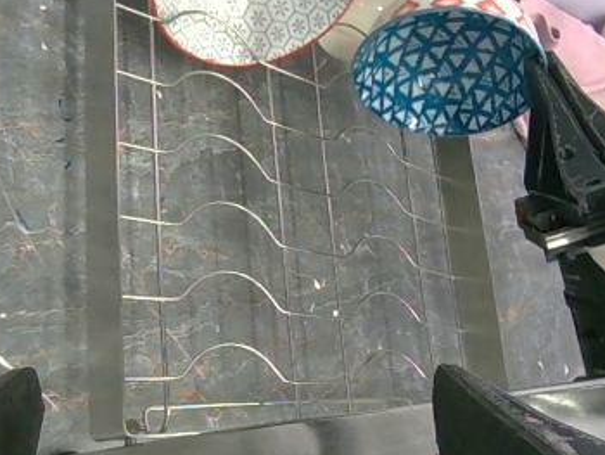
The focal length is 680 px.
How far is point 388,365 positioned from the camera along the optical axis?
18.89 inches

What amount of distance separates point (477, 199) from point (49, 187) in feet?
1.210

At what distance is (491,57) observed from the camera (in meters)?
0.419

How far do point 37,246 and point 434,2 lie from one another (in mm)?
252

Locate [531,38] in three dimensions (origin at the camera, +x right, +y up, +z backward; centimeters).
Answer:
(12.7, 10.4, -39.9)

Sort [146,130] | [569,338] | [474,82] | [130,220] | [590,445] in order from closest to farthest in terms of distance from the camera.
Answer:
[590,445]
[130,220]
[146,130]
[474,82]
[569,338]

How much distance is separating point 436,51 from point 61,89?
220 mm

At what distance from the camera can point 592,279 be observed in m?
0.377

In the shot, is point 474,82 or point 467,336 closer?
point 474,82

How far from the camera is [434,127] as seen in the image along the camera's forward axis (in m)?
0.459

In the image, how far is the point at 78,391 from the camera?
315 millimetres

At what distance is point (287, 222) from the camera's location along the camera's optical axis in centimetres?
45.3

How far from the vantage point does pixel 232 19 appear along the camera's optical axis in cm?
40.1

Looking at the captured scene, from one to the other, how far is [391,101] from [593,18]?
0.527 m

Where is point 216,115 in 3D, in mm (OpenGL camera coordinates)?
(-55, 71, -436)

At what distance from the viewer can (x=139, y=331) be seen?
13.73 inches

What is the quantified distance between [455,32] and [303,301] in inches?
7.32

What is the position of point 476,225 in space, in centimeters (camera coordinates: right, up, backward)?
(14.5, 0.0, -58.5)

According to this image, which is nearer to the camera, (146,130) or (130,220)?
(130,220)

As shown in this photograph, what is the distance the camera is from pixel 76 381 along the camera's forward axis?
1.039ft

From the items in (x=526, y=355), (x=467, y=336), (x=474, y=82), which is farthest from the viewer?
(x=526, y=355)

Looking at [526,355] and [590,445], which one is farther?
[526,355]

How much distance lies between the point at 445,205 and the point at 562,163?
0.224 meters
